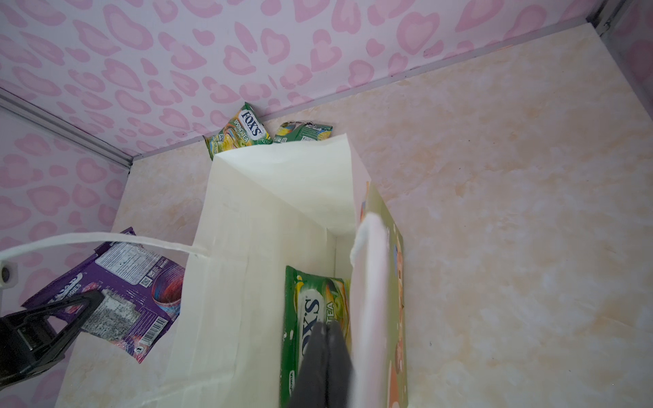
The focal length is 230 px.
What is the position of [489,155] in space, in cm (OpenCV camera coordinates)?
(26.1, -7.3, 35.9)

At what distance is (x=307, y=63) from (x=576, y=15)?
479mm

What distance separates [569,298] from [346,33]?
500 mm

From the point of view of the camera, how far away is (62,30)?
41.5 centimetres

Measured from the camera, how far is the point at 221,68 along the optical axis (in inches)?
19.07

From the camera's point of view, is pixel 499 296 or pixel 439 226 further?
pixel 439 226

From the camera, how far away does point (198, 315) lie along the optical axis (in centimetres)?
15.5

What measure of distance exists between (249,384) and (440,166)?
0.376 meters

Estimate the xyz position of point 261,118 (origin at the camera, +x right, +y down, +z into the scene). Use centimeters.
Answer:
(-16.4, -21.0, 59.4)

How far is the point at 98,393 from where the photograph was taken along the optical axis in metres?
0.466

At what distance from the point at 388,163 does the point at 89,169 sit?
33.61 inches

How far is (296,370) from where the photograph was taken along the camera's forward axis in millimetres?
225

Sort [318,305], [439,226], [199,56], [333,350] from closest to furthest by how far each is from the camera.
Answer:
[333,350] → [318,305] → [439,226] → [199,56]

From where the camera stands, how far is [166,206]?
1.933 feet

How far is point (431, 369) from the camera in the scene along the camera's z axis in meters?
0.298

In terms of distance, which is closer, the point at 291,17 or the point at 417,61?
the point at 291,17

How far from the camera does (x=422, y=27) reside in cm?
41.4
